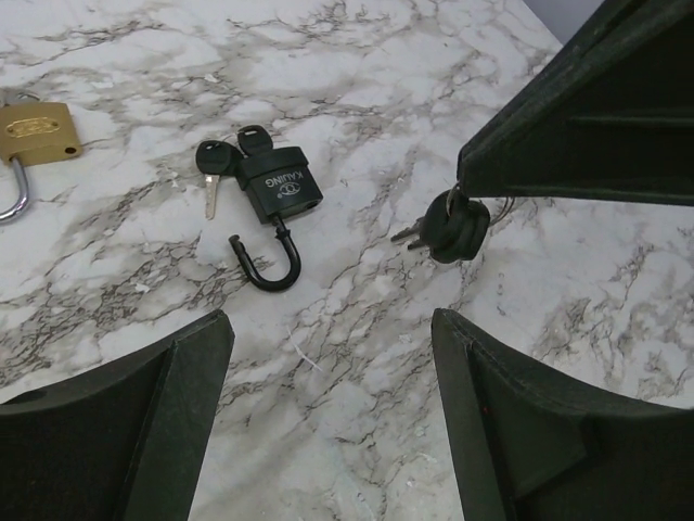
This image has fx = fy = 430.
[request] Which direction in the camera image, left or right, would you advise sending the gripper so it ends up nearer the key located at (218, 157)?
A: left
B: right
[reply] A
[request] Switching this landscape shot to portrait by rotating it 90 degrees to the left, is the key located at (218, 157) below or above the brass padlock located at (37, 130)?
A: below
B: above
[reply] B
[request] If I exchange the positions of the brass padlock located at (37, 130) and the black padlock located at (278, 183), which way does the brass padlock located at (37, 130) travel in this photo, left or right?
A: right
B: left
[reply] A
